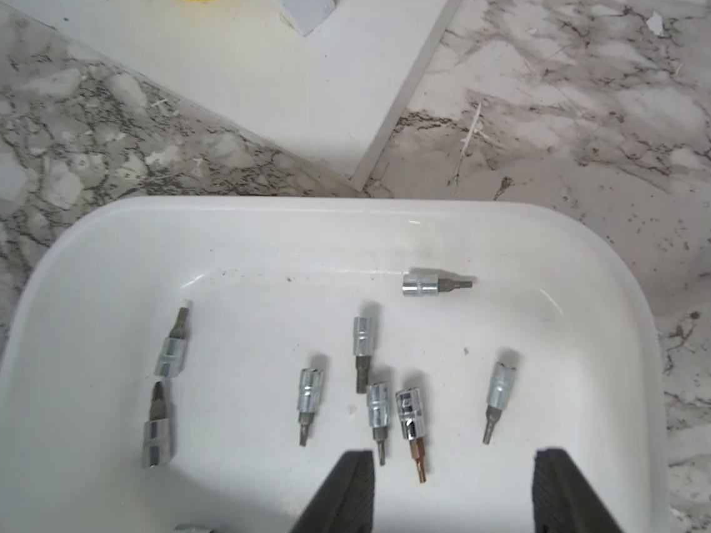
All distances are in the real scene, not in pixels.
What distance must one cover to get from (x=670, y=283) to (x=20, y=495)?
11.18 inches

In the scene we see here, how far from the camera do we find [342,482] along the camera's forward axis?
3.45 inches

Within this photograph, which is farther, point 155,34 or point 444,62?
point 155,34

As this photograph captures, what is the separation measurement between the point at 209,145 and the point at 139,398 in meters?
0.134

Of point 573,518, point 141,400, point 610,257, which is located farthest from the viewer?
point 141,400

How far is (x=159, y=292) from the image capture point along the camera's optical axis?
0.249 meters

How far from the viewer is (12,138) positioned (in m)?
0.311

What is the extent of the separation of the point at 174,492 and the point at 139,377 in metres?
0.057

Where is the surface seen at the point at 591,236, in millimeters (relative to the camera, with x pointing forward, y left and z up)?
(131, -81, 9)

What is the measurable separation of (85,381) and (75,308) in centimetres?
3.4

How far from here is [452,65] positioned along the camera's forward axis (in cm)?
22.5

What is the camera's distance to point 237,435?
0.231m

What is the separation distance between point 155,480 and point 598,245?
0.236 metres

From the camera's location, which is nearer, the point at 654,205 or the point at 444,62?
the point at 654,205

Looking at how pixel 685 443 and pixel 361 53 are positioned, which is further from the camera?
pixel 361 53

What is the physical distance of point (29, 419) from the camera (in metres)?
0.203

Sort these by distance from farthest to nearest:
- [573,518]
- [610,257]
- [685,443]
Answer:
[685,443] > [610,257] > [573,518]

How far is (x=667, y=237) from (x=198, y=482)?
256 mm

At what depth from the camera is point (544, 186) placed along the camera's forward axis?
0.200m

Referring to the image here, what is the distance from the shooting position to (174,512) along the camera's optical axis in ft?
0.776

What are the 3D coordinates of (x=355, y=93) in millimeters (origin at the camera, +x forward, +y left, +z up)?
(224, -2, 86)

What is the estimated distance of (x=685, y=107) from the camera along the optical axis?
0.595 feet

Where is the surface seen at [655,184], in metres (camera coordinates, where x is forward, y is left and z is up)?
(0.182, -0.149, 0.038)
